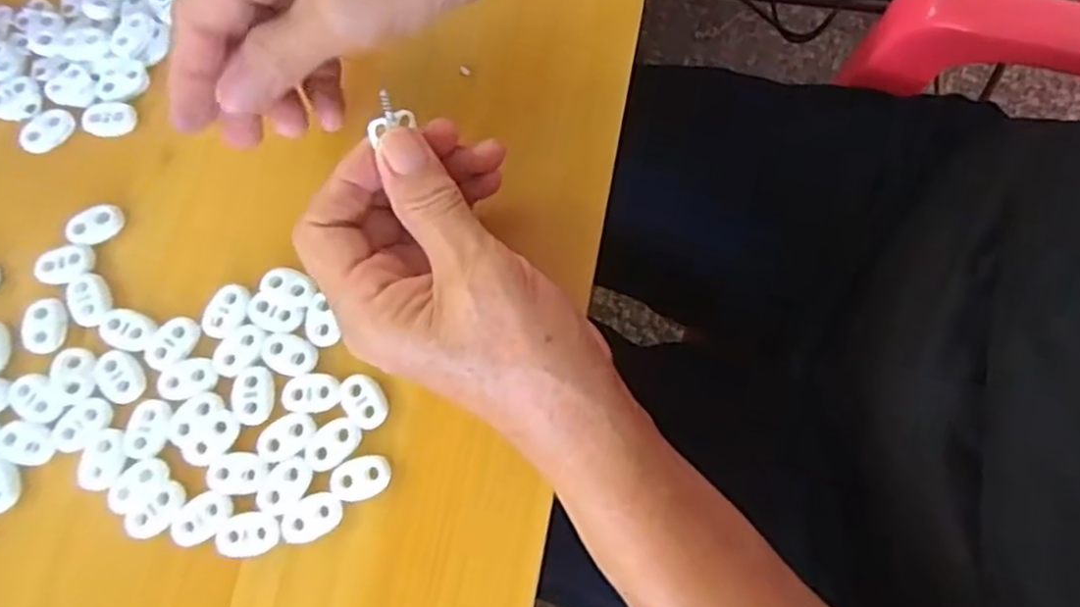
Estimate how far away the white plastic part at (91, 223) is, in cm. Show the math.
Edges: (66, 240), (123, 212)
True size ≈ 2.8 cm
Apparent size = sqrt((123 - 66)^2 + (240 - 212)^2) = 64 px
Focal length ≈ 720 px
Depth = focal length * true size / apparent size = 720 * 2.8 / 64 = 31.5 cm
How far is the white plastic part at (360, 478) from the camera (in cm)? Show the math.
Edges: (329, 479), (390, 478)
True size ≈ 2.4 cm
Apparent size = sqrt((390 - 329)^2 + (479 - 478)^2) = 61 px
Depth = focal length * true size / apparent size = 720 * 2.4 / 61 = 28.3 cm
